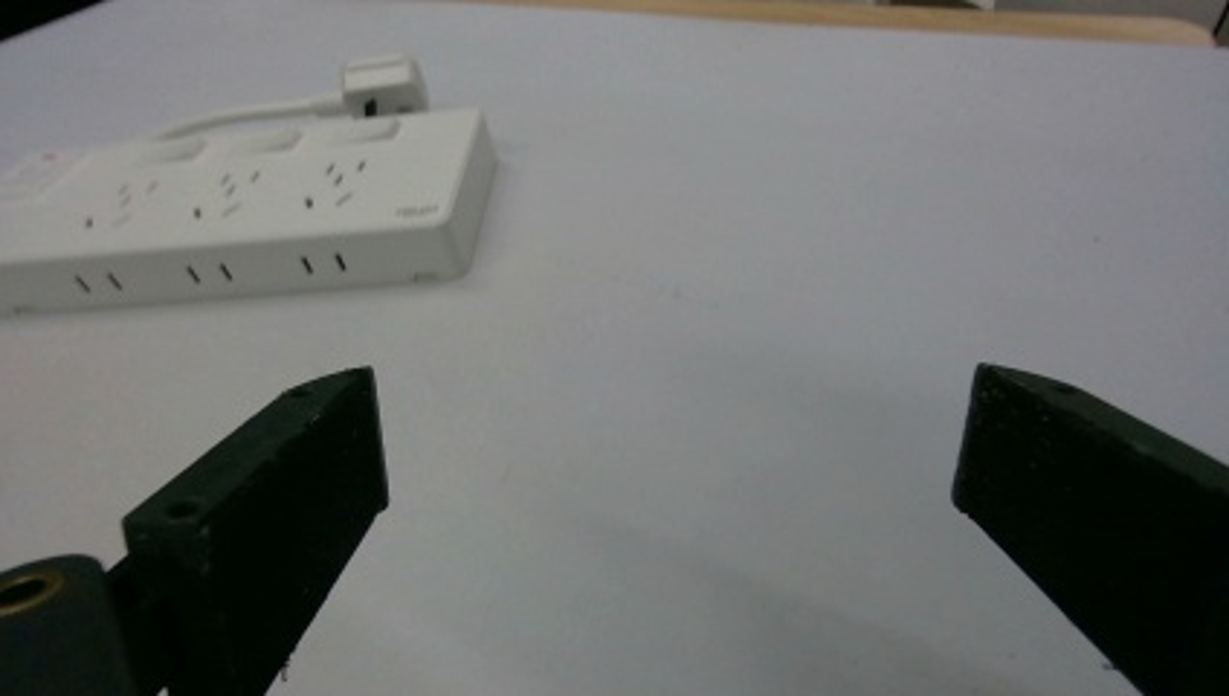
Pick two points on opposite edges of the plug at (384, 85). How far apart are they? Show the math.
Real size: about 3.7 cm
Opposite edges: (342, 91), (425, 81)
Apparent size = sqrt((425 - 342)^2 + (91 - 81)^2) = 84 px
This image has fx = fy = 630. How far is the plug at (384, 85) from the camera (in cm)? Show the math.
Distance from the camera = focal length * real size / apparent size = 630 * 3.7 / 84 = 27.8 cm
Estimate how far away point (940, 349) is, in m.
0.18
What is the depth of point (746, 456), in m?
0.17
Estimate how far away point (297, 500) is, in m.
0.07
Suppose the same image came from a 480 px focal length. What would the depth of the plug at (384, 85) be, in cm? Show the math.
Distance from the camera = focal length * real size / apparent size = 480 * 3.7 / 84 = 21.1 cm
